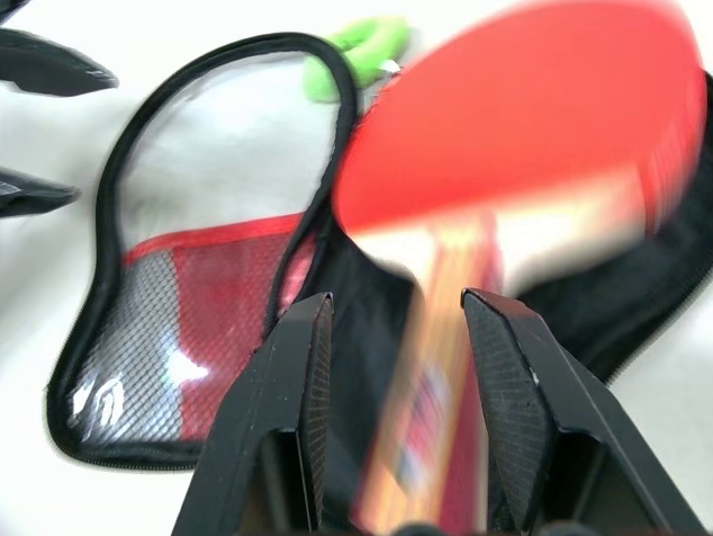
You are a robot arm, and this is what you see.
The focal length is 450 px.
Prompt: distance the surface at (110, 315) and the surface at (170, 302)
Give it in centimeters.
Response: approximately 4.0 cm

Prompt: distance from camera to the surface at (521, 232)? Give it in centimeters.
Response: approximately 13.7 cm

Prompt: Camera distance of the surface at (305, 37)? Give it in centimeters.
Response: approximately 27.6 cm

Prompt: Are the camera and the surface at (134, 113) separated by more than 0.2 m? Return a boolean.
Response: true

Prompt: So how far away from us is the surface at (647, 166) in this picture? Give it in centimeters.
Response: approximately 13.2 cm

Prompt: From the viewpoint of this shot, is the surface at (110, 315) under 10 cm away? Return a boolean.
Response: false

